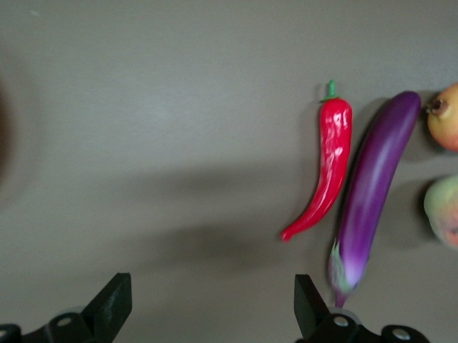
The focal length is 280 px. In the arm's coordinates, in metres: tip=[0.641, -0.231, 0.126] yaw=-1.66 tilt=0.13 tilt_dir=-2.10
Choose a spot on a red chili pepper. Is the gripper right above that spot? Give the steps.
Red chili pepper: at (336, 110)
Where the gripper would land: (206, 215)
Offset right in the picture ≈ 0.133 m
Offset up in the picture ≈ 0.106 m
Picture right, in the arm's axes = (cos(yaw), sin(yaw)) = (cos(-1.66), sin(-1.66)) = (-0.089, -0.996)
Picture up, in the arm's axes = (-sin(yaw), cos(yaw)) = (0.996, -0.089)
Move = offset right · picture right + offset up · picture up = 0.133 · (-0.089, -0.996) + 0.106 · (0.996, -0.089) = (0.094, -0.142) m
New position = tip + move = (0.641, -0.231) + (0.094, -0.142) = (0.735, -0.373) m
Distance to move = √(0.094² + (-0.142)²) = 0.170 m
Lined up (within 0.02 m)? 0.170 ≥ 0.02, so no
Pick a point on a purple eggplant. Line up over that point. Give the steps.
Purple eggplant: at (383, 144)
Where the gripper would land: (206, 215)
Offset right in the picture ≈ 0.178 m
Offset up in the picture ≈ 0.071 m
Picture right, in the arm's axes = (cos(yaw), sin(yaw)) = (cos(-1.66), sin(-1.66)) = (-0.089, -0.996)
Picture up, in the arm's axes = (-sin(yaw), cos(yaw)) = (0.996, -0.089)
Move = offset right · picture right + offset up · picture up = 0.178 · (-0.089, -0.996) + 0.071 · (0.996, -0.089) = (0.055, -0.184) m
New position = tip + move = (0.641, -0.231) + (0.055, -0.184) = (0.696, -0.415) m
Distance to move = √(0.055² + (-0.184)²) = 0.192 m
Lined up to begin with (within 0.02 m)? 0.192 ≥ 0.02, so no
